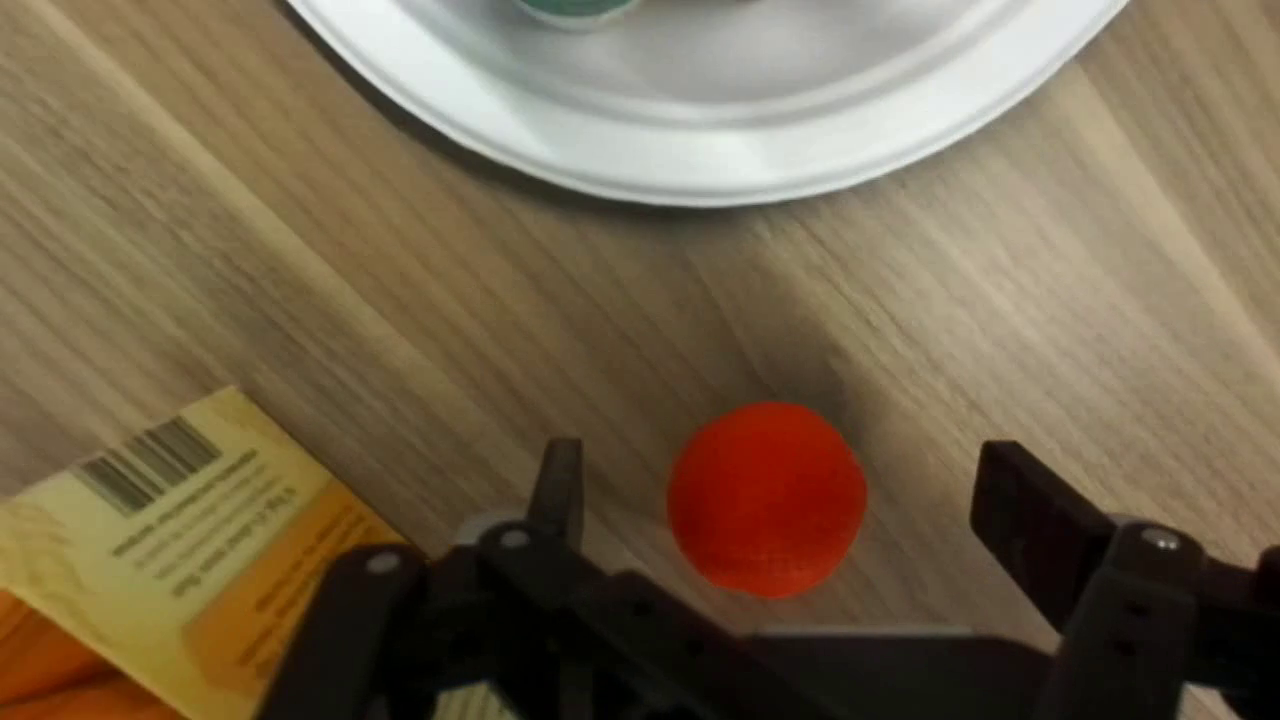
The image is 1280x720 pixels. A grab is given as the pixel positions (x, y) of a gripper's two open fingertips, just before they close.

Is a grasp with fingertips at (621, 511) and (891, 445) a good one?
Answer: Yes

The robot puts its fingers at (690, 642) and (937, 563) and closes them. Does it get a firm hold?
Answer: No

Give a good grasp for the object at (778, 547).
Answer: [[631, 528], [880, 419]]

